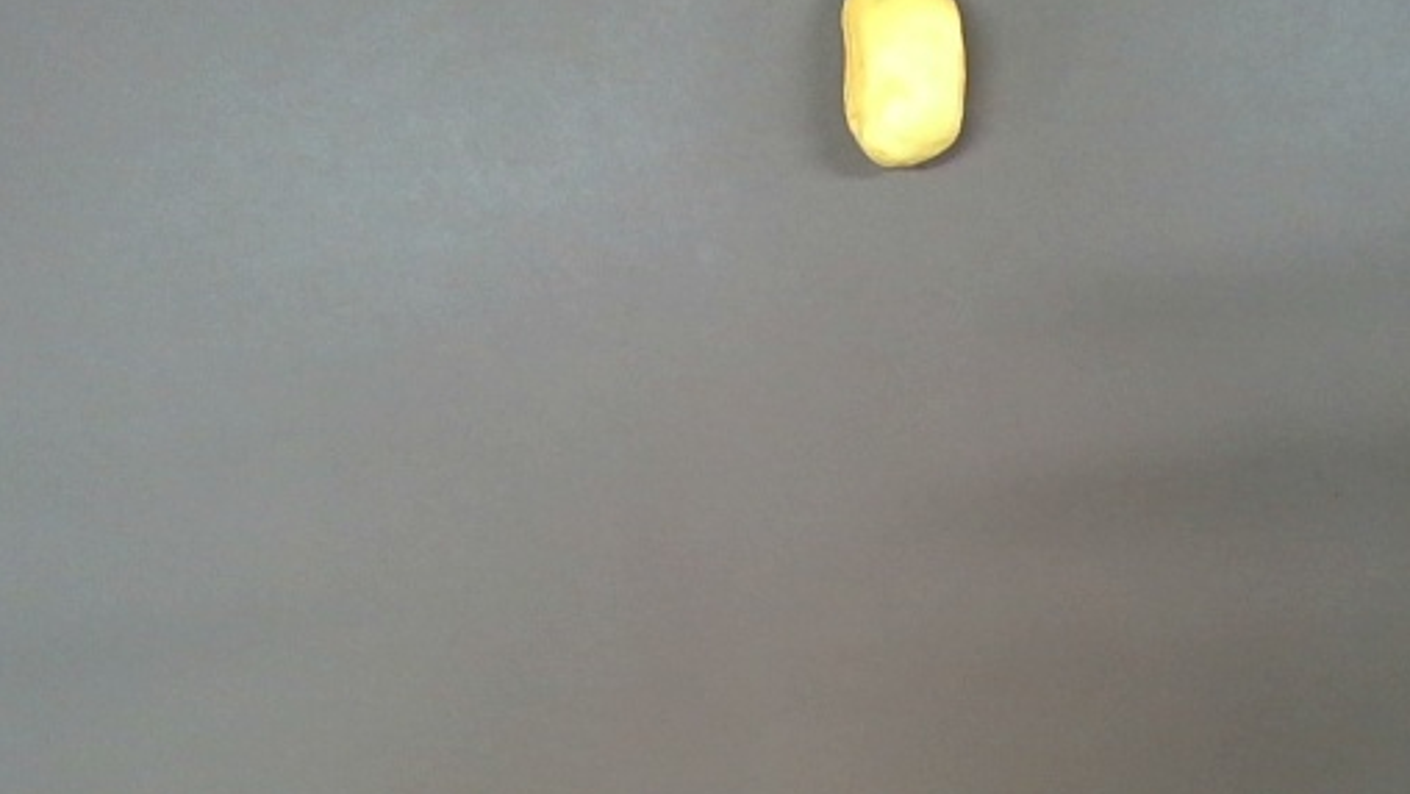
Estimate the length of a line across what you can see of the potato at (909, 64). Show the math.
Real size ≈ 6.1 cm
Opposite edges: (841, 67), (968, 63)
Apparent size = √((968 - 841)² + (67 - 63)²) = 127 px
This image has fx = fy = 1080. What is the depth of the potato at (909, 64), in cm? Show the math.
Distance = focal length × real size / apparent size = 1080 × 6.1 / 127 = 51.9 cm
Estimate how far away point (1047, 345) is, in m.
0.582
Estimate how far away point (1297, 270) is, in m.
0.567
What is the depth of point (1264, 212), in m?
0.559
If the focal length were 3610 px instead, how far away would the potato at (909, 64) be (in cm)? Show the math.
Distance = focal length × real size / apparent size = 3610 × 6.1 / 127 = 173.4 cm
